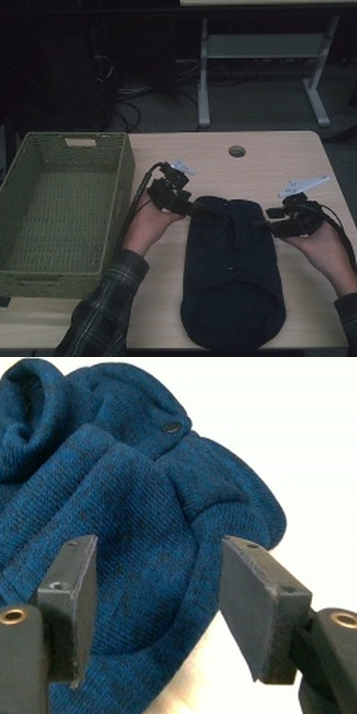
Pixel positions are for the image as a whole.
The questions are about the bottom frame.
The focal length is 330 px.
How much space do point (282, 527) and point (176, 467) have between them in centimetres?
6.2

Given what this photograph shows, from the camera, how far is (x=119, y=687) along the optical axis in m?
0.107

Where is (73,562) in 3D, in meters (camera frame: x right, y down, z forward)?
(-0.026, 0.007, 0.079)

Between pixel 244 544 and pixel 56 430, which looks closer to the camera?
pixel 244 544

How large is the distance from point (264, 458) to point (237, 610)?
5.38 inches

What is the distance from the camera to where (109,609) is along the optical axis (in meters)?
0.124

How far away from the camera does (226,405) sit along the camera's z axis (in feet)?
0.730

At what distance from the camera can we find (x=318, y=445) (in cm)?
21.1

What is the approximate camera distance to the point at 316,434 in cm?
21.5

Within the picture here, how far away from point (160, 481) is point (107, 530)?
3.4cm

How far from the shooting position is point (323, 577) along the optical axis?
6.88 inches

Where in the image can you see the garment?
[109, 491]

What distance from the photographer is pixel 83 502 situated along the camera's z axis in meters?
0.130

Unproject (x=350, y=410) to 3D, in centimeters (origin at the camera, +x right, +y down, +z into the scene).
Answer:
(10.7, -7.9, 22.6)

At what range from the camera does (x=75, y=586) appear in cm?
6.9

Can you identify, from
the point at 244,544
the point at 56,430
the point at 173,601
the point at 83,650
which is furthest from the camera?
the point at 56,430

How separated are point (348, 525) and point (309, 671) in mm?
139

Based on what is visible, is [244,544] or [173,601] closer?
[244,544]
